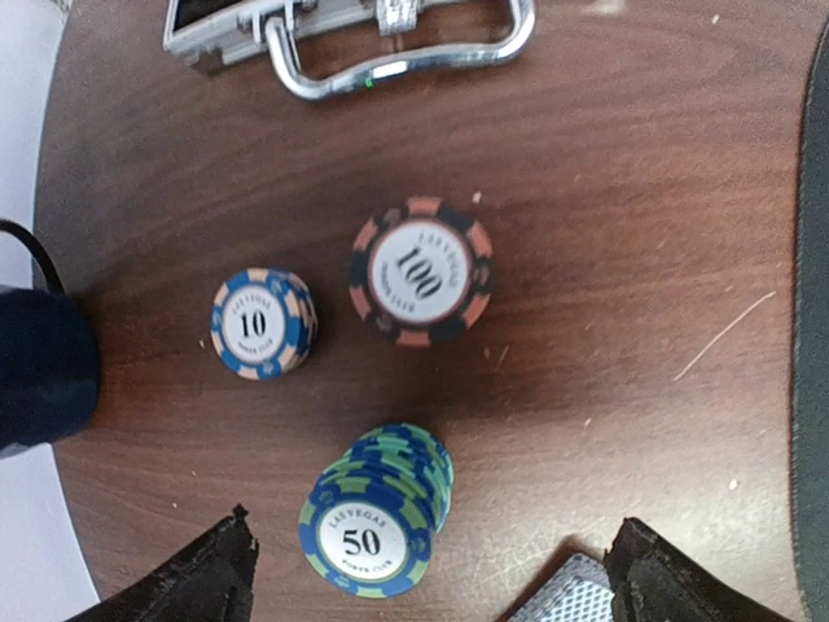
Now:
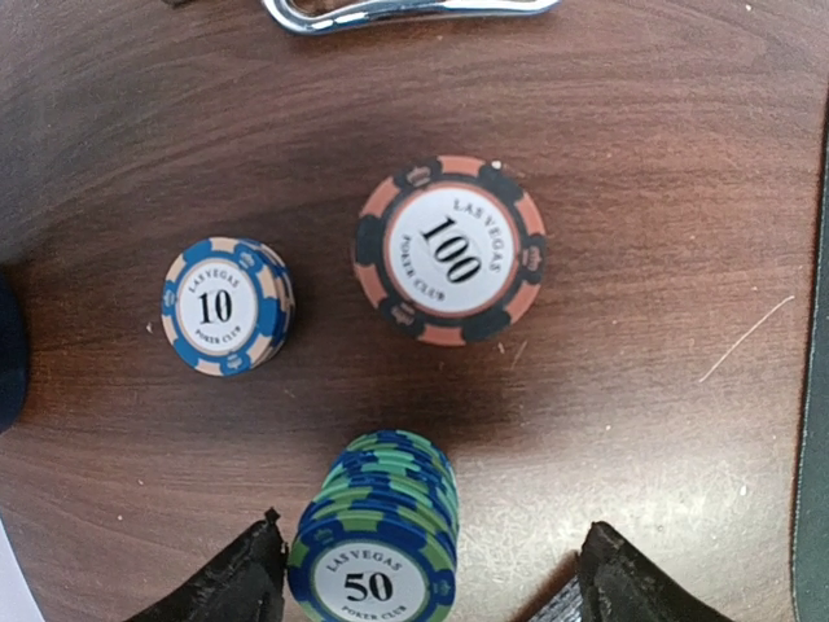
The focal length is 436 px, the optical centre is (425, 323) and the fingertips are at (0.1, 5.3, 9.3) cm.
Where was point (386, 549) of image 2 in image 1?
[373, 508]
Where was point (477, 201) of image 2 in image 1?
[437, 232]
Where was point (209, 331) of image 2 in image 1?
[248, 343]
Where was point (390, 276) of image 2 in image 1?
[373, 295]
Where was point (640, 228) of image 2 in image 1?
[608, 242]
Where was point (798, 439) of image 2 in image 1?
[789, 434]
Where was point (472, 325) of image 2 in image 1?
[437, 330]
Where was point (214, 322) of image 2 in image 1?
[252, 336]
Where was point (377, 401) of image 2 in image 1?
[385, 399]
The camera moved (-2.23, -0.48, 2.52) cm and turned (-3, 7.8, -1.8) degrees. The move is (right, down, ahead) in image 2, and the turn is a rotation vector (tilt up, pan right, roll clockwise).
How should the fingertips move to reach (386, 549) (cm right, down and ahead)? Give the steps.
In image 1: (373, 508)
Lens distortion: large, but it has little effect on this depth
Without the rotation = (373, 508) rotated by (3, -7.8, 1.8) degrees = (308, 483)
Disparity in x = 308 − 386 = -78 px
Pixels from centre = 308 − 425 = -117 px
Depth = (focal length × move right − pixels from centre × move ahead) / disparity = (436 × (-2.23) − (-117) × 2.52) / (-78) = (-972.28 − (-294.84)) / (-78) = -677.44 / (-78) = 8.7 cm
Right of the camera ≈ -0.9 cm
Down from the camera ≈ 4.9 cm
Offset = (right, down, depth) − fingertips = (-0.9, 4.9, 8.7) − (0.1, 5.3, 9.3) = (-1.0, -0.4, -0.6) cm
Would the fingertips close on that exact spot? yes
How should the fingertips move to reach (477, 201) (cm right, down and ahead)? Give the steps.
In image 1: (437, 232)
Lens distortion: small
Without the rotation = (437, 232) rotated by (3, -7.8, 1.8) degrees = (381, 207)
Disparity in x = 381 − 477 = -96 px
Pixels from centre = 381 − 425 = -44 px
Depth = (focal length × move right − pixels from centre × move ahead) / disparity = (436 × (-2.23) − (-44) × 2.52) / (-96) = (-972.28 − (-110.88)) / (-96) = -861.4 / (-96) = 9.0 cm
Right of the camera = (x − centre x) × depth / focal length = (477 − 425) × 9.0 / 436 = 1.1 cm
Down from the camera = (y − centre y) × depth / focal length = (201 − 323) × 9.0 / 436 = -2.5 cm
Offset = (right, down, depth) − fingertips = (1.1, -2.5, 9.0) − (0.1, 5.3, 9.3) = (1.0, -7.8, -0.3) cm
Would the fingertips close on that exact spot? no
